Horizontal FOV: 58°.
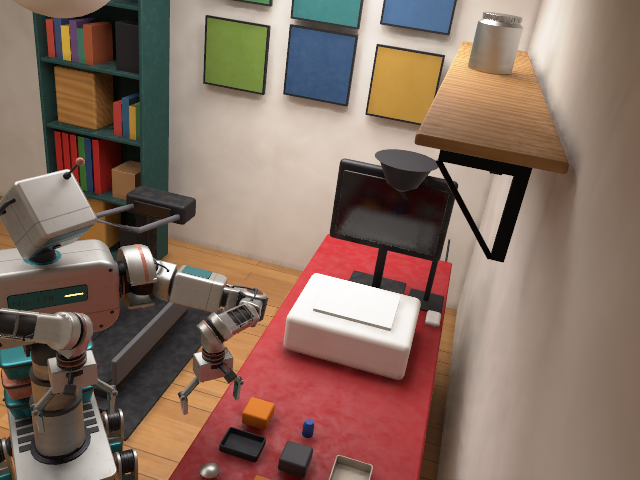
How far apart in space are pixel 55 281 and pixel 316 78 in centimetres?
252.3

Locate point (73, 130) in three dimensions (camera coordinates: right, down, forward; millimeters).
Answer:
(-1628, -723, 3843)

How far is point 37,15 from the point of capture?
358.2cm

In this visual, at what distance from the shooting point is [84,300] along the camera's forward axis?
1749mm

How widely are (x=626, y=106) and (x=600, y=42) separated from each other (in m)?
0.455

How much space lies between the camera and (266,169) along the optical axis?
4214mm

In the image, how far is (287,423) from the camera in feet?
6.578

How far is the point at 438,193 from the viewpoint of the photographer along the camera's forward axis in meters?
2.554

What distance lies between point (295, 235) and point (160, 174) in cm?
106.7

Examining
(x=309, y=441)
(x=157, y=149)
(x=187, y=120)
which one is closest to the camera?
(x=309, y=441)

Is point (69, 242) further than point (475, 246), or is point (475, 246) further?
point (475, 246)

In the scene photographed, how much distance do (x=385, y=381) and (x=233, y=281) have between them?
7.093ft

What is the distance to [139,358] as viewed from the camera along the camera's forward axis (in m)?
3.135

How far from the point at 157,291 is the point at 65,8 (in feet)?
4.295

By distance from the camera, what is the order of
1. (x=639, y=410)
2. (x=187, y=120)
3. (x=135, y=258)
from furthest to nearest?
1. (x=187, y=120)
2. (x=135, y=258)
3. (x=639, y=410)

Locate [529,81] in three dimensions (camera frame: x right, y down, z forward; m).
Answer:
(0.830, -0.628, 2.305)

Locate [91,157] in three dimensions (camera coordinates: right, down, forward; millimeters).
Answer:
(-1544, -557, 3931)

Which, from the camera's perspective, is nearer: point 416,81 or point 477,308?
point 477,308

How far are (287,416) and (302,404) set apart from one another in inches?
3.30

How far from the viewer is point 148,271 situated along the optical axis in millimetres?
1803

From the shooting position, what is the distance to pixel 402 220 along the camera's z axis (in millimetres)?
2651

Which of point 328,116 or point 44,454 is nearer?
point 44,454

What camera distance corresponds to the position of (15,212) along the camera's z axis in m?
1.545
